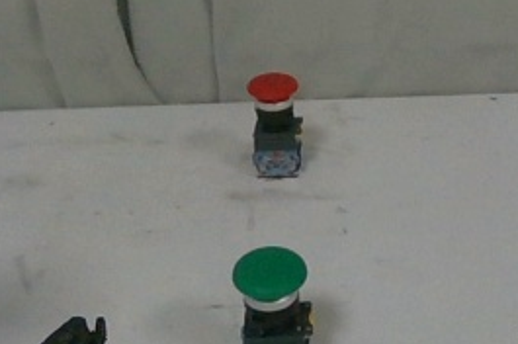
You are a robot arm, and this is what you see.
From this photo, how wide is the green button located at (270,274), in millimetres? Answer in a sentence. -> The real-world width of the green button located at (270,274) is close to 37 millimeters.
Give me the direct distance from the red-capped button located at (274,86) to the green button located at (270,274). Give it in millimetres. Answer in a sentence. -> The estimated distance from the green button located at (270,274) to the red-capped button located at (274,86) is 213 millimeters.
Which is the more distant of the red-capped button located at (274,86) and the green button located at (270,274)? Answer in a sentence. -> Seen from the camera, of the red-capped button located at (274,86) and the green button located at (270,274) the further one is the red-capped button.
